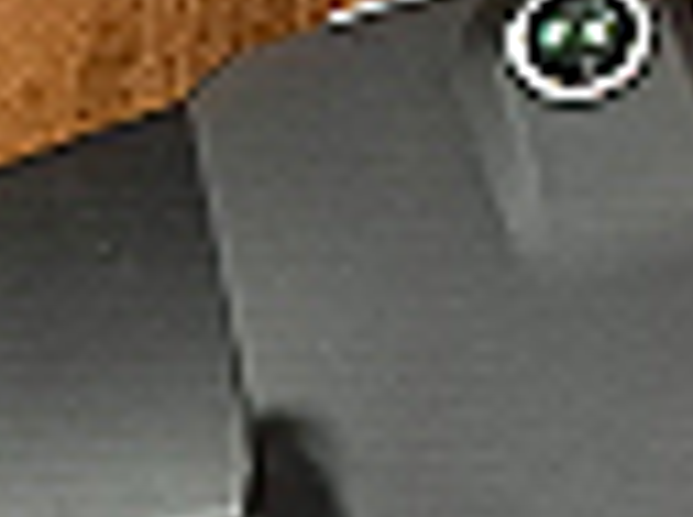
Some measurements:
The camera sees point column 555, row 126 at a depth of 44.0cm.
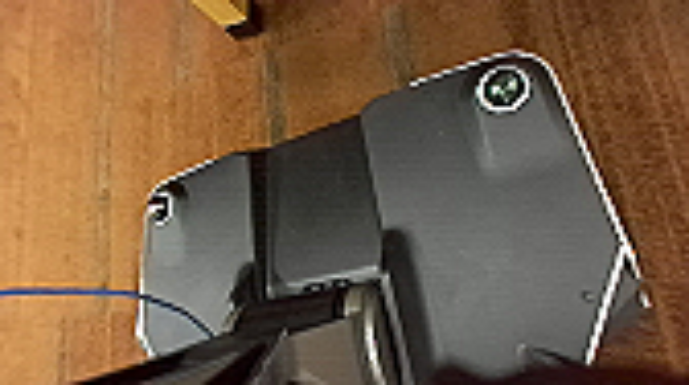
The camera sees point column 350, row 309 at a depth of 34.7cm.
